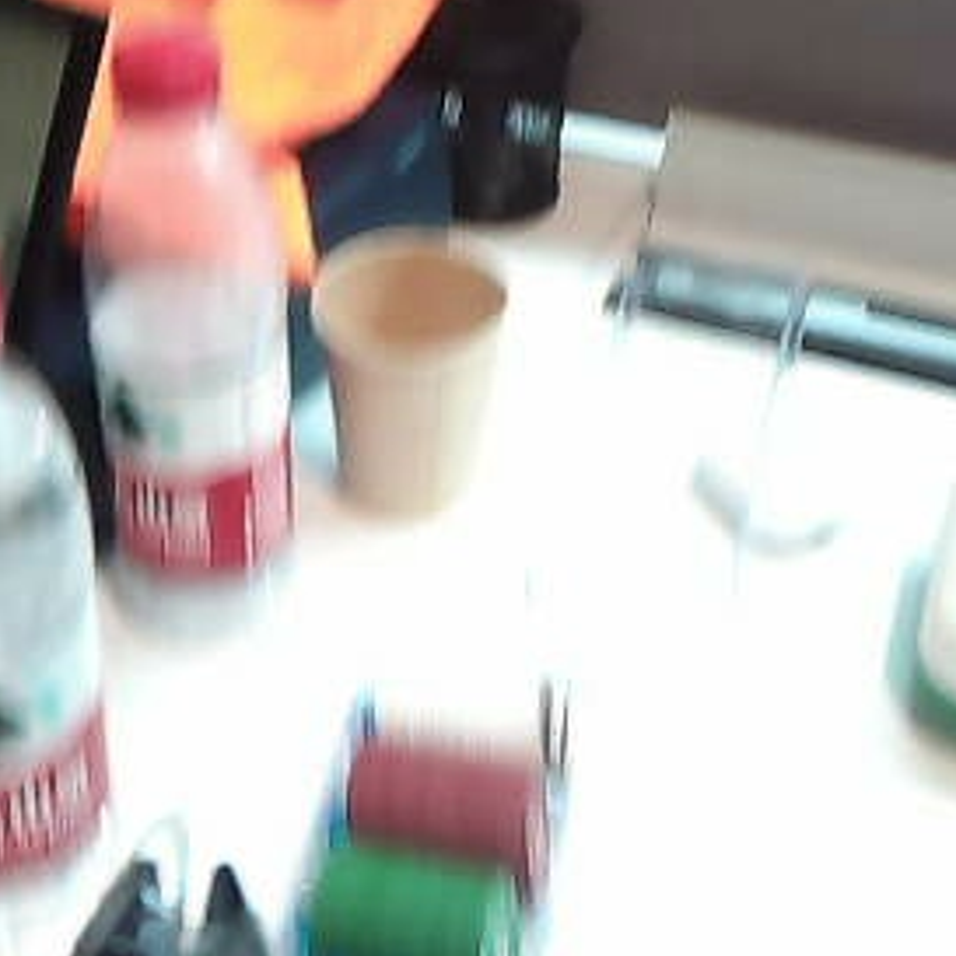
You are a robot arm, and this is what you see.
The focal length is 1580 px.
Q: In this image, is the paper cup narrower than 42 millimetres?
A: Nope.
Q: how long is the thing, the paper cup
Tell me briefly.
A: It's about 112 millimetres long.
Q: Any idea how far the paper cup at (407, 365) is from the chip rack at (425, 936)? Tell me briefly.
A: Close to 196 millimetres.
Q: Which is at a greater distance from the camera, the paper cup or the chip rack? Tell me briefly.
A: The paper cup, I'd say.
